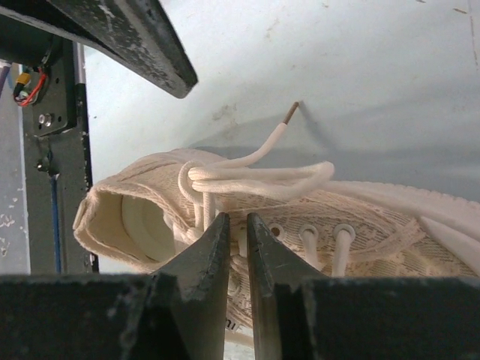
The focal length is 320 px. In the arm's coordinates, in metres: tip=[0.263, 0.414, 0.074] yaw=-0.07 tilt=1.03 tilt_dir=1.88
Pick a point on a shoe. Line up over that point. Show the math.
Shoe: at (367, 229)
Spot straight below the gripper: (292, 211)
Gap right in the picture ≈ 0.054 m
Gap up in the picture ≈ -0.003 m
Picture right, in the arm's axes = (cos(yaw), sin(yaw)) = (cos(-0.07), sin(-0.07)) = (0.998, -0.070)
Picture up, in the arm's axes = (-sin(yaw), cos(yaw)) = (0.070, 0.998)
Move = gap right · picture right + gap up · picture up = 0.054 · (0.998, -0.070) + (-0.003) · (0.070, 0.998) = (0.054, -0.007) m
New position = tip + move = (0.263, 0.414) + (0.054, -0.007) = (0.317, 0.407) m
Length of the move = √(0.054² + (-0.007)²) = 0.054 m
Already lined up (within 0.02 m)? 0.054 ≥ 0.02, so no
